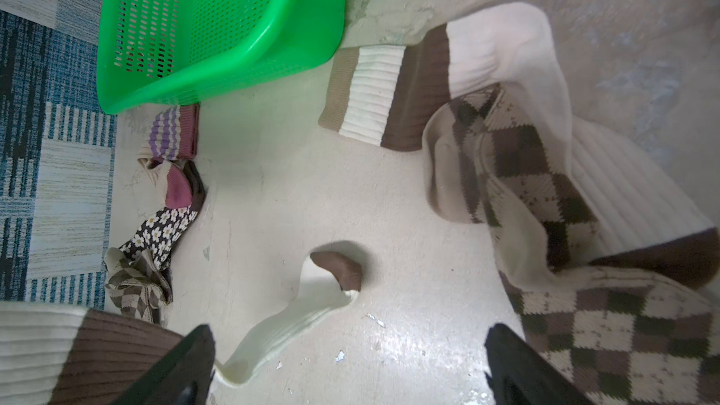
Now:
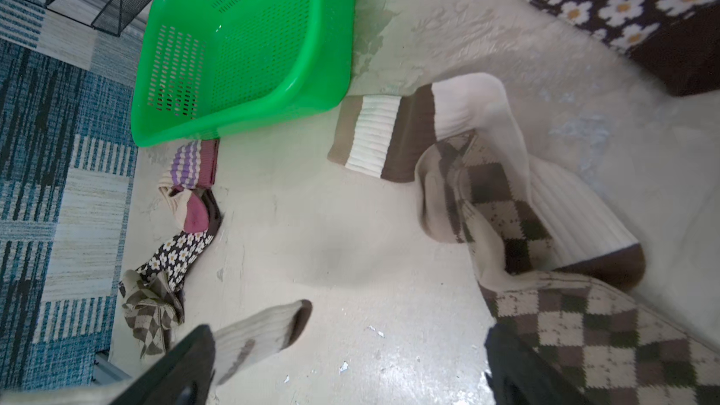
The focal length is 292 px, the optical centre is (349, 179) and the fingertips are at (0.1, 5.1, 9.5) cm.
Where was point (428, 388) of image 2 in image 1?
[434, 385]
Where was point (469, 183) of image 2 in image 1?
[493, 152]
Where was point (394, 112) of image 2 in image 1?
[397, 66]
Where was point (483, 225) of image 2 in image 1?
[516, 207]
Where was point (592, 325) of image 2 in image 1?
[647, 329]
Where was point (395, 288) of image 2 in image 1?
[397, 274]
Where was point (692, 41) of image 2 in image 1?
out of view
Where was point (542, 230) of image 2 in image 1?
[585, 210]
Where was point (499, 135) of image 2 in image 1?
[533, 89]
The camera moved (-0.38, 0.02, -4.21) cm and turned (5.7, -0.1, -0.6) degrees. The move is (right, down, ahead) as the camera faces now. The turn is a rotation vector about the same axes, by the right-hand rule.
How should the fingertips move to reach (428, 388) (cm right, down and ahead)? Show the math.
Same point in image 1: (434, 385)
Lens distortion: small
Without the rotation = (434, 385) rotated by (-5.7, 0.1, 0.6) degrees = (439, 433)
Shift in y = 433 - 388 = 45 px
Pixels from centre = 433 - 179 = 254 px
Depth = (focal length * move down - pixels from centre * move ahead) / shift = (292 * 0.02 - 254 * (-4.21)) / 45 = (5.84 - (-1069.34)) / 45 = 1075.18 / 45 = 23.9 cm
Right of the camera: about 6.5 cm
Down from the camera: about 16.0 cm
From the fingertips = (right, down, depth) - fingertips = (6.5, 16.0, 23.9) - (0.1, 5.1, 9.5) = (6.4, 10.9, 14.4) cm
Between the fingers? no
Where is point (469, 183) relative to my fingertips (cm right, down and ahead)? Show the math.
Same point in image 1: (493, 152)
Lens distortion: small
Without the rotation = (493, 152) rotated by (-5.7, 0.1, 0.6) degrees = (493, 183)
Shift in x = 493 - 469 = 24 px
Pixels from centre = 493 - 349 = 144 px
Depth = (focal length * move right - pixels from centre * move ahead) / shift = (292 * (-0.38) - 144 * (-4.21)) / 24 = (-110.96 - (-606.24)) / 24 = 495.28 / 24 = 20.6 cm
Right of the camera = (x - centre x) * depth / focal length = (469 - 349) * 20.6 / 292 = 8.5 cm
Down from the camera = (y - centre y) * depth / focal length = (183 - 179) * 20.6 / 292 = 0.3 cm
From the fingertips = (right, down, depth) - fingertips = (8.5, 0.3, 20.6) - (0.1, 5.1, 9.5) = (8.4, -4.8, 11.1) cm
Between the fingers? no
